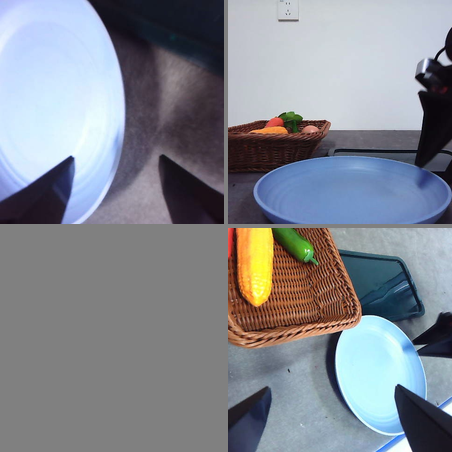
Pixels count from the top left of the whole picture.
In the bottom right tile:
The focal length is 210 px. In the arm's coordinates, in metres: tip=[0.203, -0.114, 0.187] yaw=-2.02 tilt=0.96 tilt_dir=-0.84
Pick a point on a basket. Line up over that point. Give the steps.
Basket: pixel (293, 318)
Going straight down, the gripper lands at: (266, 425)
Offset right in the picture ≈ 0.013 m
Offset up in the picture ≈ 0.146 m
Picture right, in the arm's axes = (cos(yaw), sin(yaw)) = (cos(-2.02), sin(-2.02)) = (-0.434, -0.901)
Picture up, in the arm's axes = (-sin(yaw), cos(yaw)) = (0.901, -0.434)
Move = offset right · picture right + offset up · picture up = 0.013 · (-0.434, -0.901) + 0.146 · (0.901, -0.434) = (0.126, -0.075) m
Target = tip + move = (0.203, -0.114) + (0.126, -0.075) = (0.329, -0.189) m
Length of the move = √(0.126² + (-0.075)²) = 0.147 m
Lined up before the move (within 0.02 m)? 0.147 ≥ 0.02, so no
